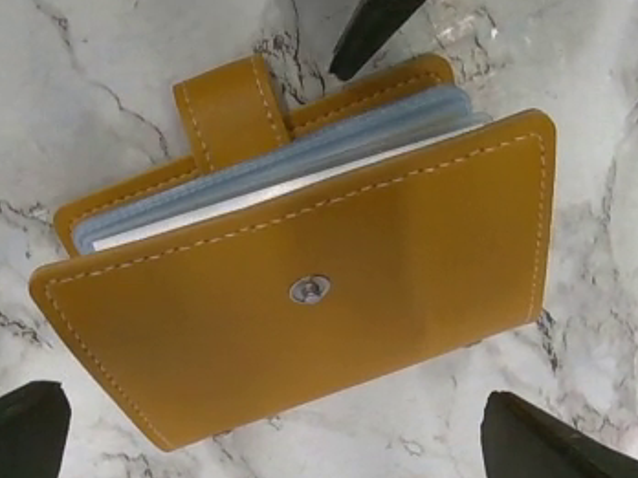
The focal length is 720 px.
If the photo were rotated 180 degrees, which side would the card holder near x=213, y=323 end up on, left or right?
Right.
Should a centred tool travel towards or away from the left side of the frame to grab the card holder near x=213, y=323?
Towards.
